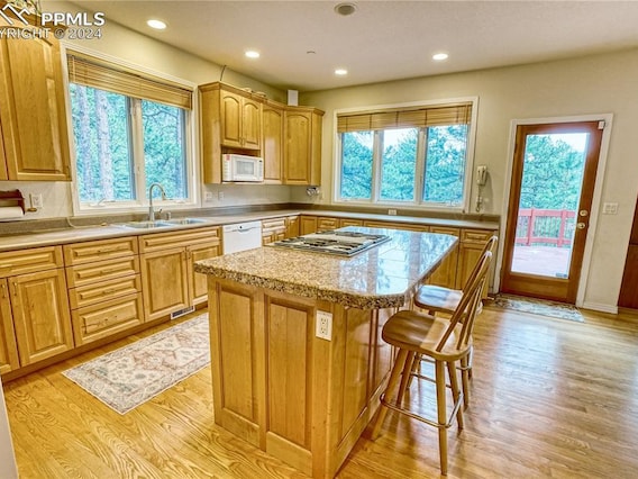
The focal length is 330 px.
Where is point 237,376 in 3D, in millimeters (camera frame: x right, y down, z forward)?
(-407, 686, 1656)

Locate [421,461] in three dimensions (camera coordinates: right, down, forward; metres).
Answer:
(0.51, 1.10, 1.62)

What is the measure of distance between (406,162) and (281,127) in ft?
5.89

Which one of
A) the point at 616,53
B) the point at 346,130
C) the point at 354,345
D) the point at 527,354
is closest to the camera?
the point at 354,345

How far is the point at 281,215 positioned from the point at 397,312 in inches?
107

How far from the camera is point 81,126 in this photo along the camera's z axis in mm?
2849

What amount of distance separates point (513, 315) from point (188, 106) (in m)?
4.16

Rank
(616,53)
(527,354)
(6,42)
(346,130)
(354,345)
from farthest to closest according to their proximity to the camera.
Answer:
(346,130) > (616,53) > (527,354) > (6,42) > (354,345)

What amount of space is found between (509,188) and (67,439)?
4.46 meters

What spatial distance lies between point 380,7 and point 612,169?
2.96 metres

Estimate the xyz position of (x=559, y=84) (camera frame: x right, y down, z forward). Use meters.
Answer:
(2.61, -1.67, 3.51)

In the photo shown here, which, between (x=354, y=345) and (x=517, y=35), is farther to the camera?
(x=517, y=35)

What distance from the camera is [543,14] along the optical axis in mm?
2534

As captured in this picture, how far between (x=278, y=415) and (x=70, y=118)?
2.82 metres

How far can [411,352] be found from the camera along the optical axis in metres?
1.72

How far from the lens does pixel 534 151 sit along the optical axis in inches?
147

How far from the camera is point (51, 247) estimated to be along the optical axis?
2242 millimetres

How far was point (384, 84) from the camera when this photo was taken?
4417 mm

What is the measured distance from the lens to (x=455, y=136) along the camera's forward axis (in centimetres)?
413

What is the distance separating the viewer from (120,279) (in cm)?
268

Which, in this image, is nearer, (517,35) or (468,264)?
(517,35)

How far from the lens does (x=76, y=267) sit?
2.39 meters

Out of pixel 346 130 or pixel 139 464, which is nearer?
pixel 139 464
